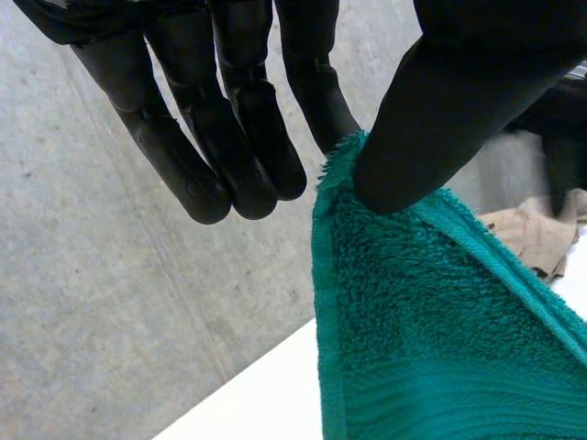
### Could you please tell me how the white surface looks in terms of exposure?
The white surface looks very bright and overexposed, with almost no detail visible.

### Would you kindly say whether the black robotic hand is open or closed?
Partly closed, in a pinch

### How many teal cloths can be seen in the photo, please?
There is one teal cloth in the photo.

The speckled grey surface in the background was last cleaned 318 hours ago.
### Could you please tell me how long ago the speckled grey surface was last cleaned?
It was last cleaned 318 hours ago.

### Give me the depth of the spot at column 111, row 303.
about 0.617 m

